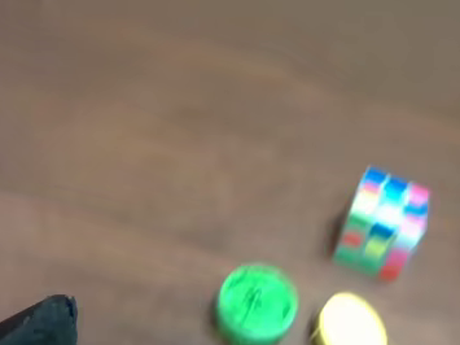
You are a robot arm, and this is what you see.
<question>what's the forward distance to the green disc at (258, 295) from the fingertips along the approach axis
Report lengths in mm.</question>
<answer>142 mm</answer>
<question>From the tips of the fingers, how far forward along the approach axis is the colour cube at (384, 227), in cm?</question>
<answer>19.5 cm</answer>
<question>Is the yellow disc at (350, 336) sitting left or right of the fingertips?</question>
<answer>right</answer>
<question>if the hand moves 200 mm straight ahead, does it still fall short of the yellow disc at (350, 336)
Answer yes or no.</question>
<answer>no</answer>
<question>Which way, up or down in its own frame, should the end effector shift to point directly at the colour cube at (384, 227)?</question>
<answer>down</answer>
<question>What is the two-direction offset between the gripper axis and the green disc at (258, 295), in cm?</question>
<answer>1.7 cm left / 12.5 cm down</answer>
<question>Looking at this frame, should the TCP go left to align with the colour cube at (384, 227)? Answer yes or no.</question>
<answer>no</answer>
